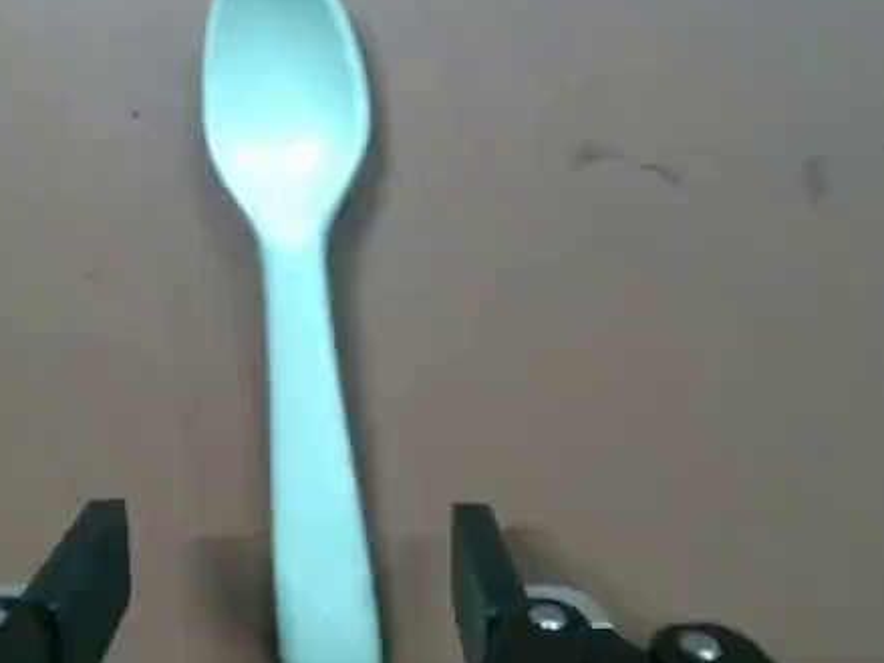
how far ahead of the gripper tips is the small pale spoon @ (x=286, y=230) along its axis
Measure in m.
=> 0.006
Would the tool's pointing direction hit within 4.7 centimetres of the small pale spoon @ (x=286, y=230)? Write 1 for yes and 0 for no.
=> 0
